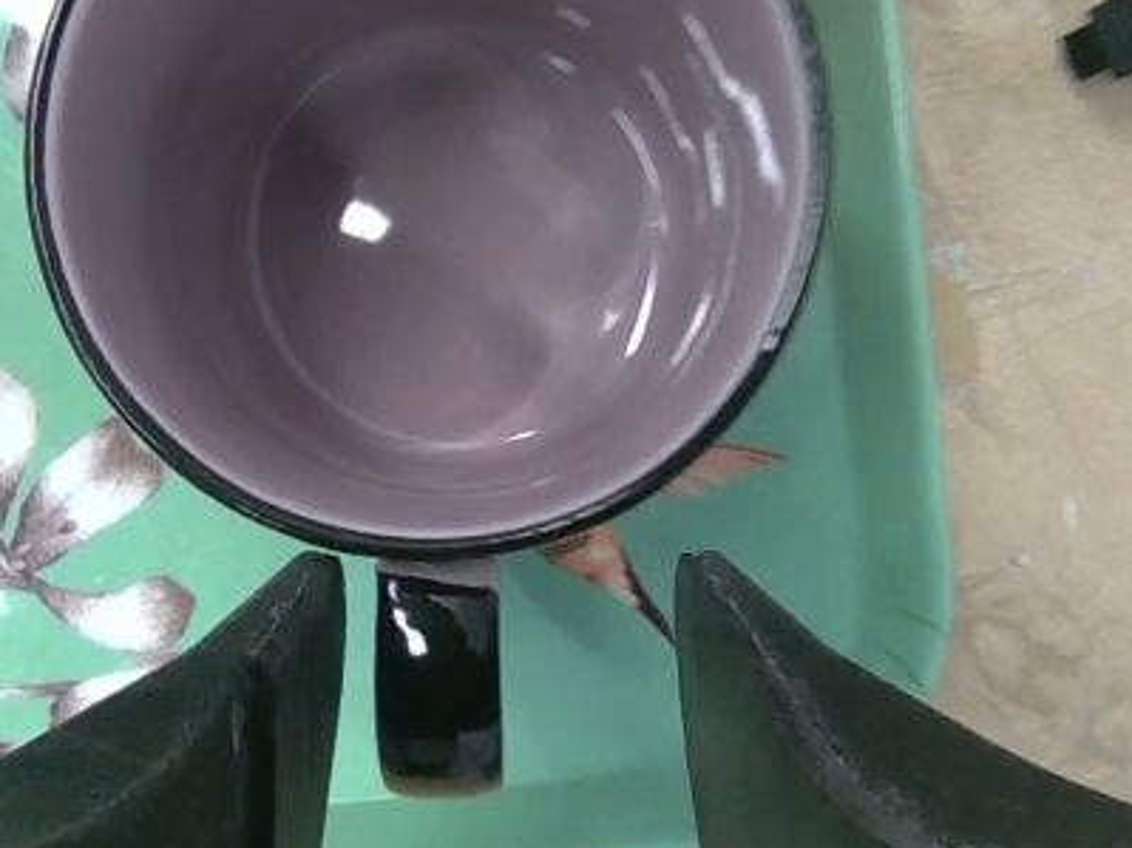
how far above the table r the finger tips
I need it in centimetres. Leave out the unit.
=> 7.8
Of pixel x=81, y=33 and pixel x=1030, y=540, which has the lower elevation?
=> pixel x=1030, y=540
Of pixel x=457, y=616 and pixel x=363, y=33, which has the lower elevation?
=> pixel x=363, y=33
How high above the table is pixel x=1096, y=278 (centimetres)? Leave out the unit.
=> 0.0
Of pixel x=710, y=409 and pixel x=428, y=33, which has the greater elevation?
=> pixel x=710, y=409
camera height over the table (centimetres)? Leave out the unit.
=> 22.7
